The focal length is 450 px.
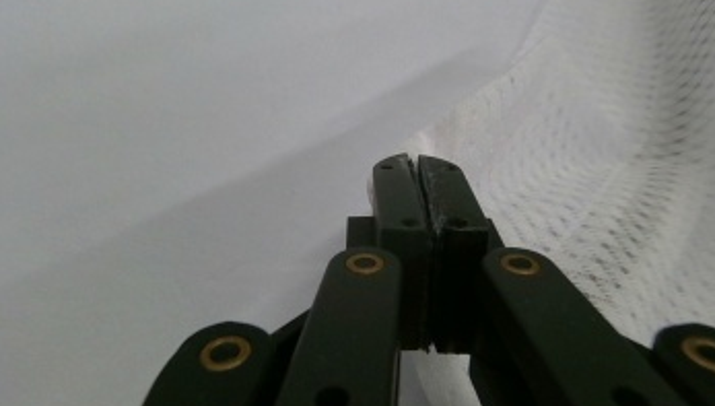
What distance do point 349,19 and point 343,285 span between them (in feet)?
0.447

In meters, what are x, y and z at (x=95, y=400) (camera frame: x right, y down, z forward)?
(-0.063, 0.048, 0.111)

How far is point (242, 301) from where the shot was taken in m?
0.128

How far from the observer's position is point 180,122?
142 millimetres

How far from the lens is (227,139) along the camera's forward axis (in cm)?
14.5

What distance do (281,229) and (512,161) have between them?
9.3 cm

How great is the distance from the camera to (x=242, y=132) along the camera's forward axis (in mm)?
147

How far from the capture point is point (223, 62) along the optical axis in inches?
6.10

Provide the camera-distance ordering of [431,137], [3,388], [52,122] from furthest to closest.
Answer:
[431,137] > [52,122] > [3,388]

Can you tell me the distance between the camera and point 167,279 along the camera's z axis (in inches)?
4.93

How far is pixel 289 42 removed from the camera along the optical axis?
0.166 meters

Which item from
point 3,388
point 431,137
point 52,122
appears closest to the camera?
point 3,388

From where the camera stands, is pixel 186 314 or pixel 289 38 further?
pixel 289 38

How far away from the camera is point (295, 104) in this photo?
0.157 metres

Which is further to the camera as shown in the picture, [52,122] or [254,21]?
[254,21]

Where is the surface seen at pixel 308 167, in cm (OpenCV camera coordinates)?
(-1.6, -1.2, 14.9)

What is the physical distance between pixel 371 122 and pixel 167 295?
8.7cm

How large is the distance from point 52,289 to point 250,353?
0.283ft

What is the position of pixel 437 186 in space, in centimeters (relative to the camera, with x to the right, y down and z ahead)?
(1.8, -0.4, 9.9)

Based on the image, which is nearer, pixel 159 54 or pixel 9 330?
pixel 9 330

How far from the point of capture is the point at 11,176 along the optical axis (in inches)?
4.90

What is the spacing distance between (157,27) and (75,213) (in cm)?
7.0

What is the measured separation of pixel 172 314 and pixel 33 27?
104 mm
